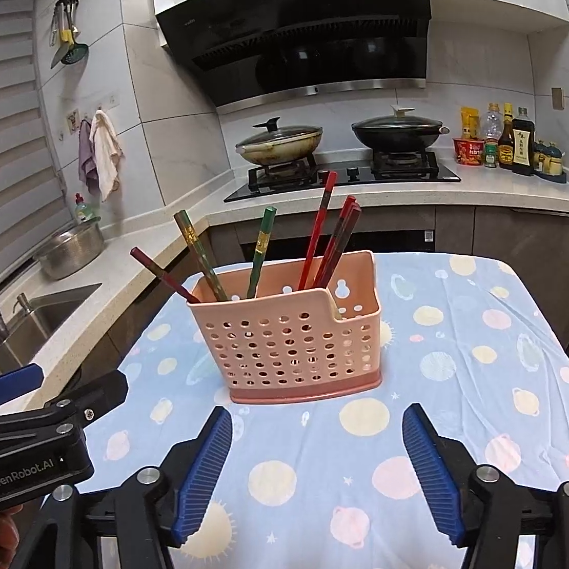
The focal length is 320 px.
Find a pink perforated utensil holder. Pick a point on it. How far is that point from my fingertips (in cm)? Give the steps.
Where the fingertips would meet: at (320, 420), depth: about 12.9 cm
Pink perforated utensil holder: at (279, 347), depth: about 31.7 cm
Ahead = object depth - fingertip depth = 31.7 - 12.9 = 18.8 cm
Right of the fingertips: about -3.9 cm
Down from the fingertips: about -2.2 cm
Distance = sqrt(ahead^2 + right^2 + down^2) = sqrt(18.8^2 + (-3.9)^2 + (-2.2)^2) = 19.3 cm
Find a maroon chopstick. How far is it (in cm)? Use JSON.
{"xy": [137, 252], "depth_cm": 23.7}
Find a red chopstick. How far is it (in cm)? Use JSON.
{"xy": [333, 176], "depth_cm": 28.6}
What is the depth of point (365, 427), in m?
0.324
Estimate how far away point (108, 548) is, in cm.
22.5
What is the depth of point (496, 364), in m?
0.359
